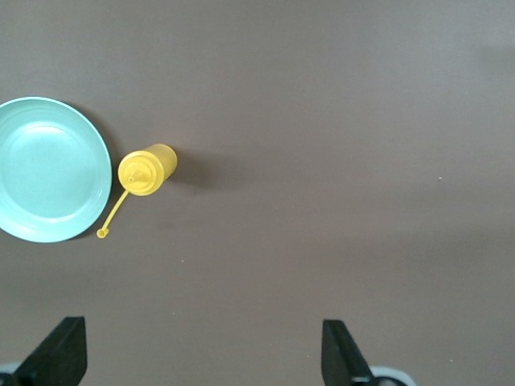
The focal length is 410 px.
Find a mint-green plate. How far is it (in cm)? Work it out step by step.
Pixel: (39, 170)
Edge pixels: (39, 97), (39, 241)
Apparent size = 241 - 97 = 144 px
Physical size ≈ 19.9 cm
Distance = focal length * physical size / apparent size = 410 * 19.9 / 144 = 56.7 cm
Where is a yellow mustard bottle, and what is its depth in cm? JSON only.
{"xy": [146, 170], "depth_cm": 41.2}
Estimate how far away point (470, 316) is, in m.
0.591
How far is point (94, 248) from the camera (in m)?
0.585
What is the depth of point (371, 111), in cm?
54.4
